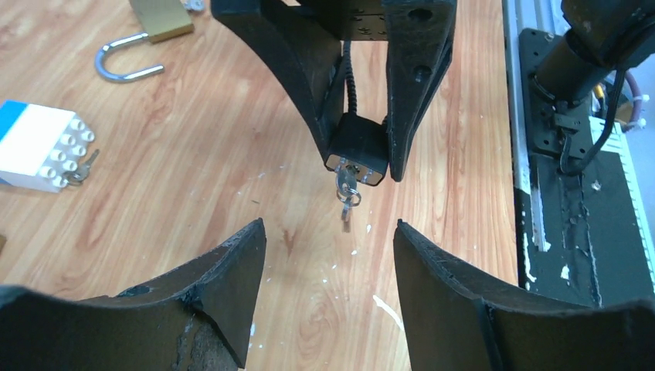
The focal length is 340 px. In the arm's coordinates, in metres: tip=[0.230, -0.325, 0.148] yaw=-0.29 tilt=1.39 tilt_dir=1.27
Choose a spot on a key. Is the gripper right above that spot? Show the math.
Key: pixel (76, 177)
Spot straight below the gripper: (321, 292)
Error right in the picture ≈ -0.216 m
Error up in the picture ≈ 0.090 m
Picture right, in the arm's axes = (cos(yaw), sin(yaw)) = (cos(-0.29), sin(-0.29)) = (0.958, -0.286)
Picture up, in the arm's axes = (-sin(yaw), cos(yaw)) = (0.286, 0.958)
Move = error right · picture right + error up · picture up = -0.216 · (0.958, -0.286) + 0.090 · (0.286, 0.958) = (-0.181, 0.148) m
Target = tip + move = (0.230, -0.325) + (-0.181, 0.148) = (0.049, -0.177) m
Length of the move = √((-0.181)² + 0.148²) = 0.234 m
Lined up (within 0.02 m)? 0.234 ≥ 0.02, so no
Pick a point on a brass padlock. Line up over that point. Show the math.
Brass padlock: pixel (174, 26)
Spot straight below the gripper: (321, 292)
Error right in the picture ≈ -0.171 m
Error up in the picture ≈ 0.279 m
Picture right, in the arm's axes = (cos(yaw), sin(yaw)) = (cos(-0.29), sin(-0.29)) = (0.958, -0.286)
Picture up, in the arm's axes = (-sin(yaw), cos(yaw)) = (0.286, 0.958)
Move = error right · picture right + error up · picture up = -0.171 · (0.958, -0.286) + 0.279 · (0.286, 0.958) = (-0.084, 0.316) m
Target = tip + move = (0.230, -0.325) + (-0.084, 0.316) = (0.146, -0.009) m
Length of the move = √((-0.084)² + 0.316²) = 0.327 m
Lined up before the move (within 0.02 m)? 0.327 ≥ 0.02, so no
